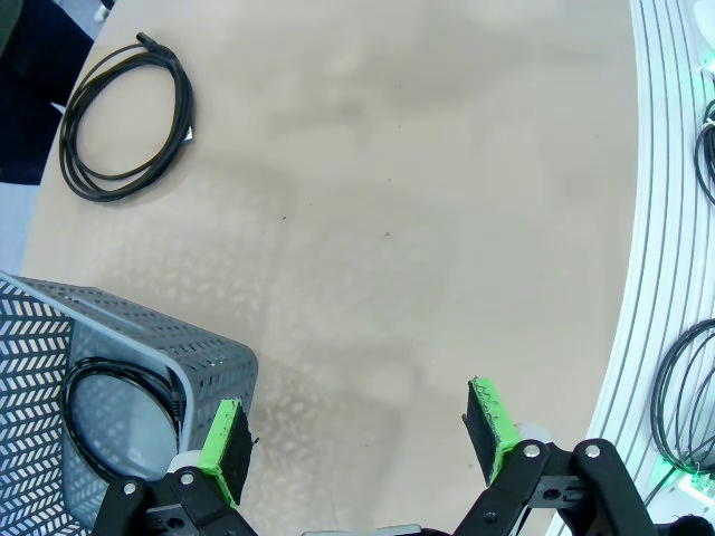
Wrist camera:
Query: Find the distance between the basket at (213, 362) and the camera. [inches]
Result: 9.3 inches
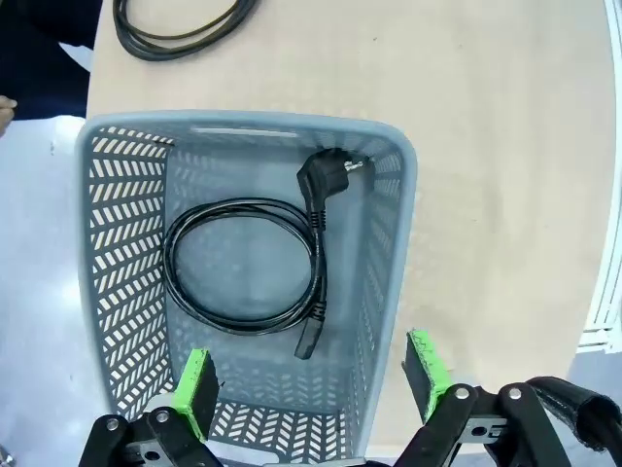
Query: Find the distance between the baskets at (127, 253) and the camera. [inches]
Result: 10.8 inches
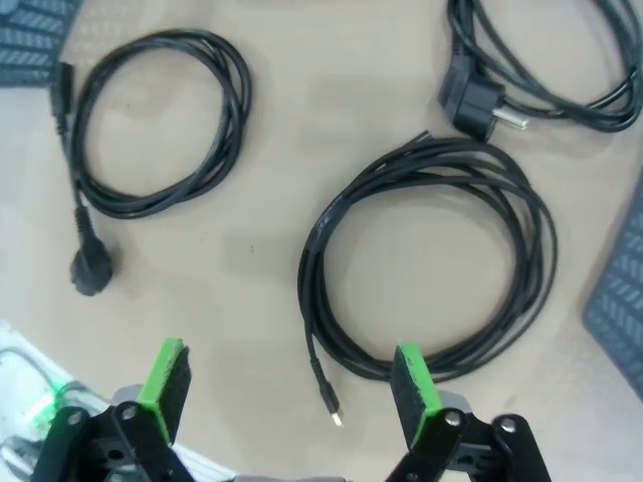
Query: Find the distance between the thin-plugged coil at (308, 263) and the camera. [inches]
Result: 9.0 inches
